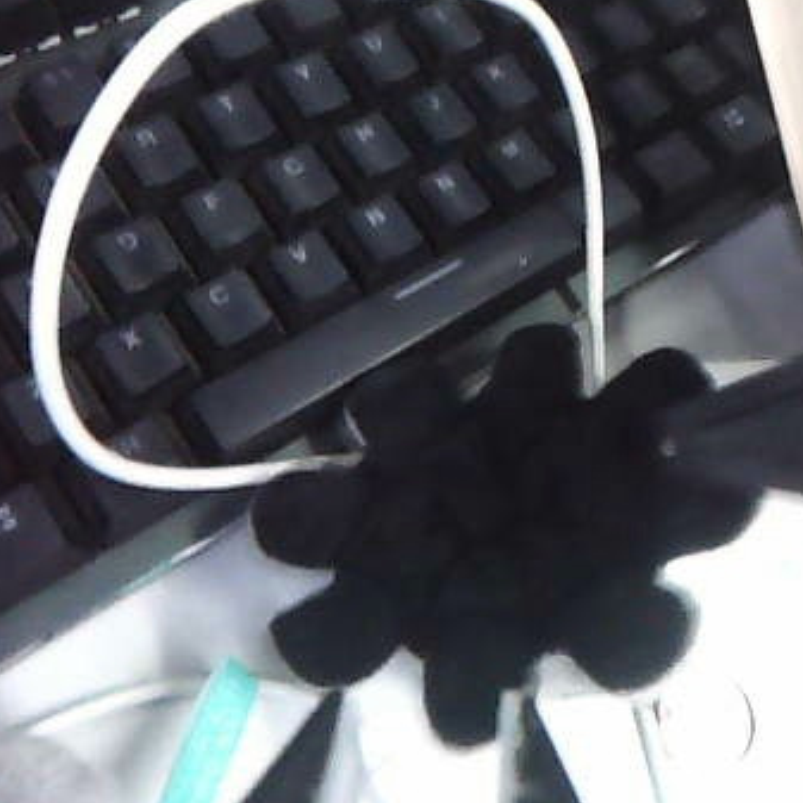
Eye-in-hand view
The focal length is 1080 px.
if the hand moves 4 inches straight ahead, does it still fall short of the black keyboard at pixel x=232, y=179 Yep
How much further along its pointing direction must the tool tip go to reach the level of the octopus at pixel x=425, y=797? I'd say 7.9 centimeters.
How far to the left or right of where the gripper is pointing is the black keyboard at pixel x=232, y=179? 5.7 centimeters to the left, roughly.
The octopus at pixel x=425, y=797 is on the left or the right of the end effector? Should be left.
